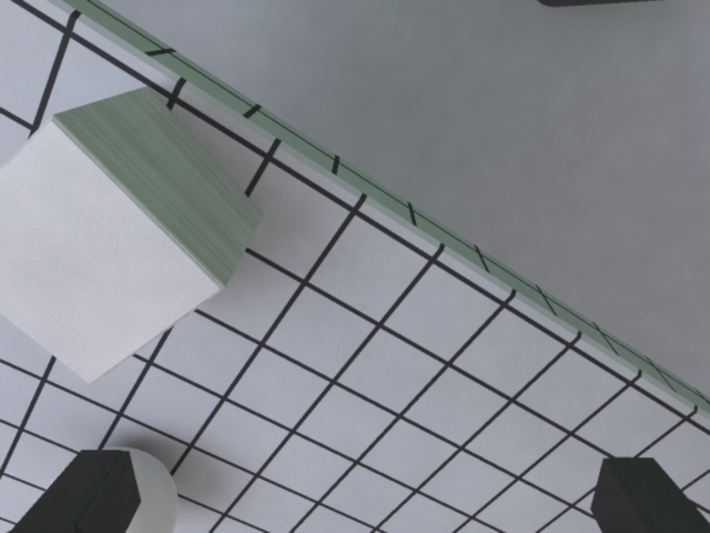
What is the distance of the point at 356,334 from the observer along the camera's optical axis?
0.200 m

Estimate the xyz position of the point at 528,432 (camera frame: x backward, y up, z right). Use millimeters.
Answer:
(-223, -76, 79)

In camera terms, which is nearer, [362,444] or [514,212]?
[362,444]

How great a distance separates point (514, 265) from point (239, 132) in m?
0.850

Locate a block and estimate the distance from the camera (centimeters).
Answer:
(114, 230), 12.0 centimeters

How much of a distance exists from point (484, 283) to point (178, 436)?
0.157 meters

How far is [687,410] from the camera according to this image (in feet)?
0.705

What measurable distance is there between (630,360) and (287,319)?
14.9 centimetres

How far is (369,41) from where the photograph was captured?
0.766 meters

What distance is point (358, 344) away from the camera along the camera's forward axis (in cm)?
20.2

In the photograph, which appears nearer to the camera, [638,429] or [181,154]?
[181,154]

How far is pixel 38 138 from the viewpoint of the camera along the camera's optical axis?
0.363 feet

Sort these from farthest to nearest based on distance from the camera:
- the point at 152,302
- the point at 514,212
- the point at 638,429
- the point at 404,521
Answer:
the point at 514,212
the point at 404,521
the point at 638,429
the point at 152,302

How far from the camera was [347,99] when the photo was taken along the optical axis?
80.6cm

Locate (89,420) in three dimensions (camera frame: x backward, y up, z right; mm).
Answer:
(-224, -71, -122)

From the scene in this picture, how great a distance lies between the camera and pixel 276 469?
0.237 metres

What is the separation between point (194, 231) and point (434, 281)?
95 mm

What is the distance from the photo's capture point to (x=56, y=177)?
115mm
